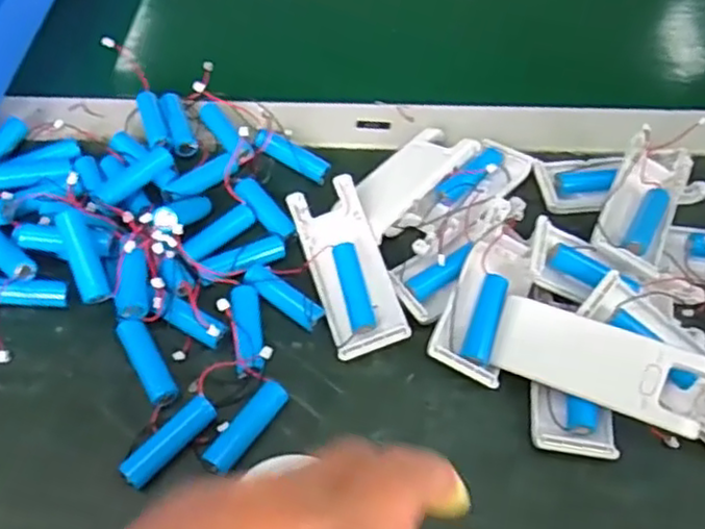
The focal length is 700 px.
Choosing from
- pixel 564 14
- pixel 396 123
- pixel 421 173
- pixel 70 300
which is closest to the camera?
pixel 70 300

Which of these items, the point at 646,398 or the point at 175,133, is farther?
the point at 175,133

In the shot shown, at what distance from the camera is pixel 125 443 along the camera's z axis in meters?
0.34

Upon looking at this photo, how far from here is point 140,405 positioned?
348 mm

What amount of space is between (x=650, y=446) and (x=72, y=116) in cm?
40.1

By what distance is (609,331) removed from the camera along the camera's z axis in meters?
0.35

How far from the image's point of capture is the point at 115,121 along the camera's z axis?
463 mm

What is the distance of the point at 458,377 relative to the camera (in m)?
0.37

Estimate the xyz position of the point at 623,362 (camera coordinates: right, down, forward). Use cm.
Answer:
(13.1, 4.8, 34.0)

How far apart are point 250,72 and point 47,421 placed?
663mm

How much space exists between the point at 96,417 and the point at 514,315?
21.8cm

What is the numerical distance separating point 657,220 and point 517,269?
8.8 cm

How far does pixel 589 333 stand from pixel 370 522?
7.68 inches

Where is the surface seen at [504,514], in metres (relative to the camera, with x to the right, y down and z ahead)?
(0.072, 0.118, 0.330)

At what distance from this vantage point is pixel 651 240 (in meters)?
0.40

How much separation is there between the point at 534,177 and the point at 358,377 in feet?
0.58

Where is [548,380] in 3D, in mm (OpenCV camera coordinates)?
(98, 58, 352)

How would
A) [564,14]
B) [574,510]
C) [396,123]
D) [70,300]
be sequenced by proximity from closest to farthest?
1. [574,510]
2. [70,300]
3. [396,123]
4. [564,14]

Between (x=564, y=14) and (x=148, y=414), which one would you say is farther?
(x=564, y=14)

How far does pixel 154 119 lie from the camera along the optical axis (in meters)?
0.45

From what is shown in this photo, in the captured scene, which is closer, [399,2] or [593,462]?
[593,462]

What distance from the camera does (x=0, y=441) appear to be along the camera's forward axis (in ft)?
1.11

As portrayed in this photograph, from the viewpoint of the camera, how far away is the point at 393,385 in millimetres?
366
